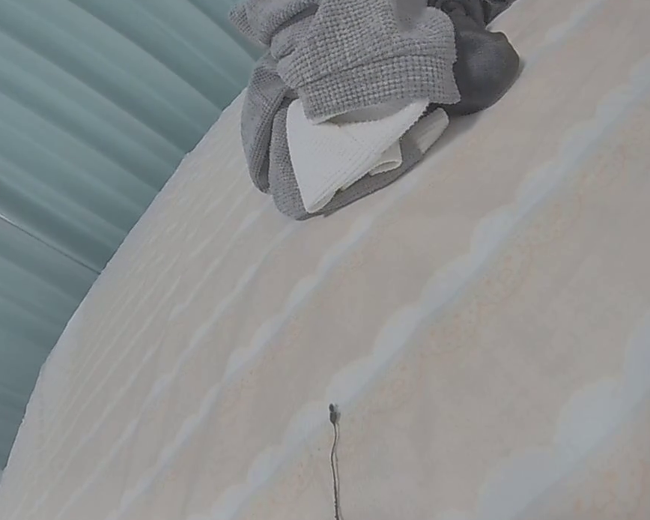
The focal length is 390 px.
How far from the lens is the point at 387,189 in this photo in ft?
0.761

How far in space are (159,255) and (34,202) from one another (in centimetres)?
110.5

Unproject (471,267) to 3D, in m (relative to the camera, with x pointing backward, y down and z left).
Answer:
(-0.153, 0.001, -0.058)

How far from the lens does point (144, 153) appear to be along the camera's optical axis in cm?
134.7

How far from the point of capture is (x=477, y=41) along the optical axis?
8.16 inches

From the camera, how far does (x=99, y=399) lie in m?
0.402

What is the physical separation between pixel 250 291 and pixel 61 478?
0.365 metres

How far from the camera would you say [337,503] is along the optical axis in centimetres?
12.2

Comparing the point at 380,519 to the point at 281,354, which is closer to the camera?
the point at 380,519

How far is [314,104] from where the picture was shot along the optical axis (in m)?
0.219

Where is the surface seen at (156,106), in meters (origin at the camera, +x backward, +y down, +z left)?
(-1.298, -0.562, 0.566)

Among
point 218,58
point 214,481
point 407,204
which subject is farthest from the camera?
point 218,58

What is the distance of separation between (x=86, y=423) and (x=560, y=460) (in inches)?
19.32

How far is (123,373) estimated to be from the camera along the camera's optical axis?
381mm

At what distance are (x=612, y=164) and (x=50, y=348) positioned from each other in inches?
78.56

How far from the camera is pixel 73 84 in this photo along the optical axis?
117.0cm

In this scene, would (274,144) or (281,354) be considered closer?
(281,354)

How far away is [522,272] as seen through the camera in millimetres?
136

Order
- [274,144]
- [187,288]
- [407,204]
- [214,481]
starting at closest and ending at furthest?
[214,481]
[407,204]
[274,144]
[187,288]

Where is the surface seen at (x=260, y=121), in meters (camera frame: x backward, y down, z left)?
(-0.316, -0.112, 0.050)

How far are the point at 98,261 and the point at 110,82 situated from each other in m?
0.687

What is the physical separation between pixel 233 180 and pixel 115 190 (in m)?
1.098

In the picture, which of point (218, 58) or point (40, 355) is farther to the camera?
point (40, 355)
